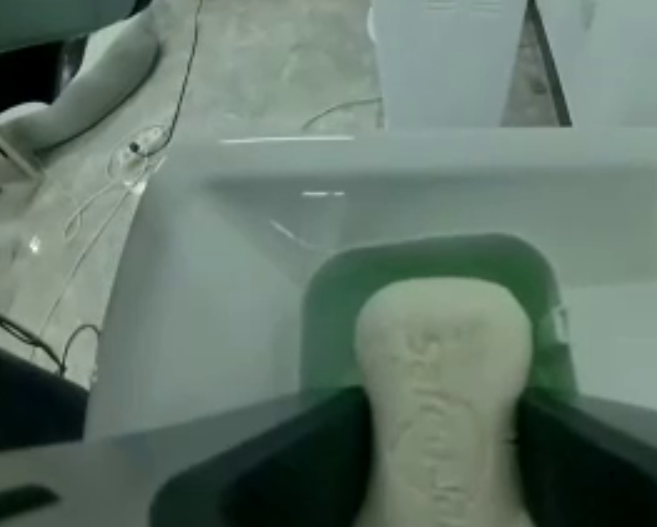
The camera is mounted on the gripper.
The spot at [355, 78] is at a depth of 1.272 m.
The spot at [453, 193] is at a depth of 0.124 m.
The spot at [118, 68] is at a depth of 1.386 m.
